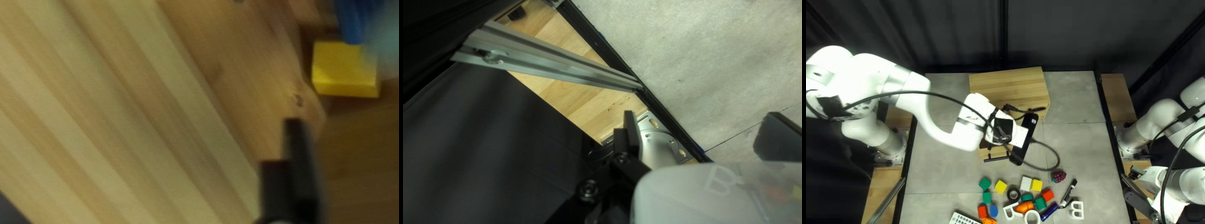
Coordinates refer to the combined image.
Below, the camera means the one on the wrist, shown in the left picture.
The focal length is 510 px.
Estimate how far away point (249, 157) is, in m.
0.23
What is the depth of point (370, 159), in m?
0.13
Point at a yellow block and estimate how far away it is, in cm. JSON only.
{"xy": [345, 70], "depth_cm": 31.5}
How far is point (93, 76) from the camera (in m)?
0.23
